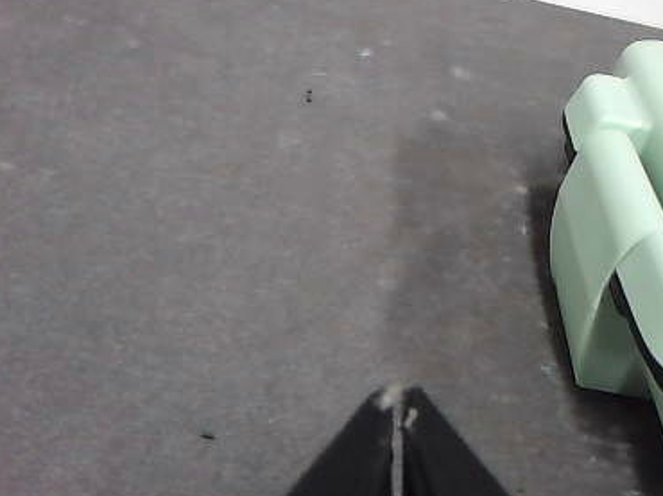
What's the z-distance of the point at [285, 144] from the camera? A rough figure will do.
About 41 cm
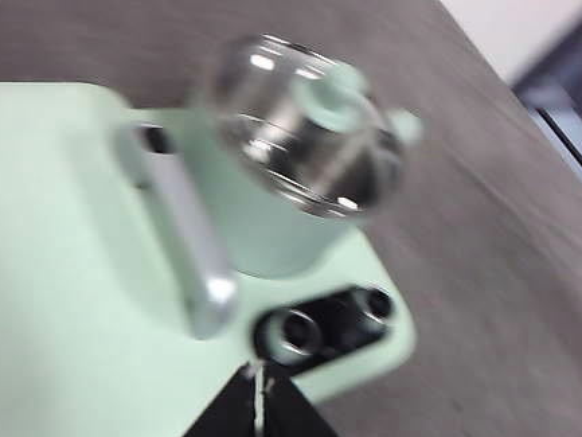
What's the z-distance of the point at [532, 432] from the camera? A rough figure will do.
About 57 cm
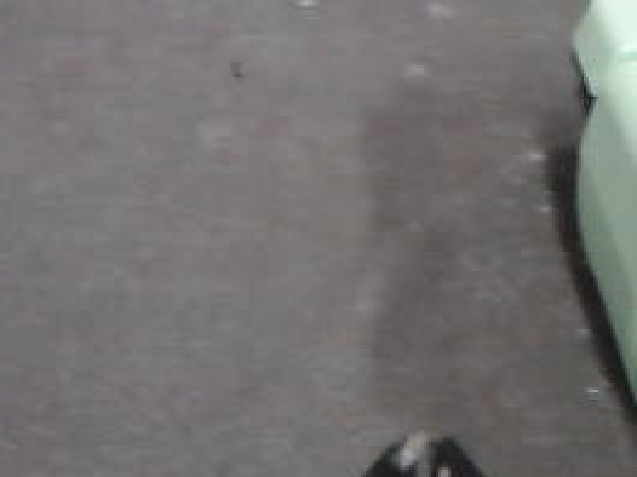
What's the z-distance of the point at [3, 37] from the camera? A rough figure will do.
About 47 cm
